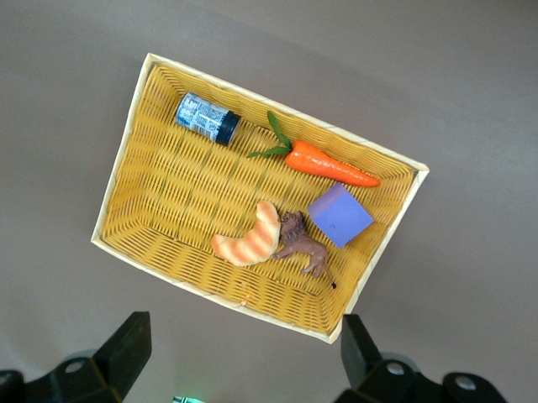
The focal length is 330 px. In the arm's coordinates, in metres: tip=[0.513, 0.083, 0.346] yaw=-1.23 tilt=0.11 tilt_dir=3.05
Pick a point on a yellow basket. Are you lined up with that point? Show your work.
Yellow basket: pixel (180, 189)
Going straight down, the gripper lands at: (272, 193)
Error right in the picture ≈ -0.142 m
Error up in the picture ≈ 0.007 m
Picture right, in the arm's axes = (cos(yaw), sin(yaw)) = (cos(-1.23), sin(-1.23)) = (0.334, -0.942)
Picture up, in the arm's axes = (-sin(yaw), cos(yaw)) = (0.942, 0.334)
Move = error right · picture right + error up · picture up = -0.142 · (0.334, -0.942) + 0.007 · (0.942, 0.334) = (-0.041, 0.136) m
New position = tip + move = (0.513, 0.083) + (-0.041, 0.136) = (0.472, 0.219) m
Length of the move = √((-0.041)² + 0.136²) = 0.142 m
Lined up (within 0.02 m)? 0.142 ≥ 0.02, so no
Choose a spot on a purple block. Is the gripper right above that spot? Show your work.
Purple block: pixel (337, 211)
Going straight down, the gripper lands at: (272, 193)
Error right in the picture ≈ 0.089 m
Error up in the picture ≈ -0.013 m
Picture right, in the arm's axes = (cos(yaw), sin(yaw)) = (cos(-1.23), sin(-1.23)) = (0.334, -0.942)
Picture up, in the arm's axes = (-sin(yaw), cos(yaw)) = (0.942, 0.334)
Move = error right · picture right + error up · picture up = 0.089 · (0.334, -0.942) + (-0.013) · (0.942, 0.334) = (0.017, -0.088) m
New position = tip + move = (0.513, 0.083) + (0.017, -0.088) = (0.530, -0.005) m
Length of the move = √(0.017² + (-0.088)²) = 0.090 m
Lined up (within 0.02 m)? 0.090 ≥ 0.02, so no
